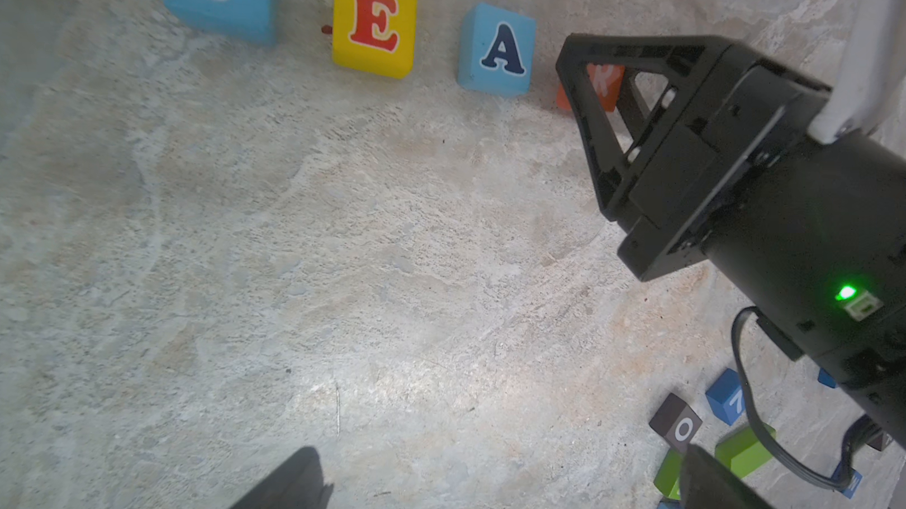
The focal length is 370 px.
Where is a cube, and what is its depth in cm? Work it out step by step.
Position in the image: (498, 31)
Edges: (460, 45), (533, 54)
Apparent size = √((533 - 460)² + (54 - 45)²) = 74 px
Physical size ≈ 3.2 cm
Depth = focal length × physical size / apparent size = 370 × 3.2 / 74 = 16.0 cm
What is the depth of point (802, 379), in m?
0.362
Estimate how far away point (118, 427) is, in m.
0.144
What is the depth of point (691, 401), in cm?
29.3
